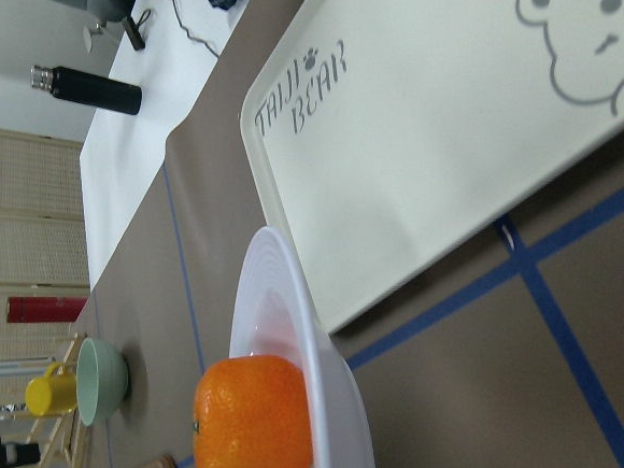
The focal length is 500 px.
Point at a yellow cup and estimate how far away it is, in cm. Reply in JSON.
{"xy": [51, 393], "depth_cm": 88.7}
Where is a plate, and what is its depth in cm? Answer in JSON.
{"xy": [273, 323], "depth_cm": 26.3}
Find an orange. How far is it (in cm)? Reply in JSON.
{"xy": [252, 425], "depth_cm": 19.0}
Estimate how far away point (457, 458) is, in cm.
30.0
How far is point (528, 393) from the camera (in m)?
0.266
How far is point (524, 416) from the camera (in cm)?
26.7
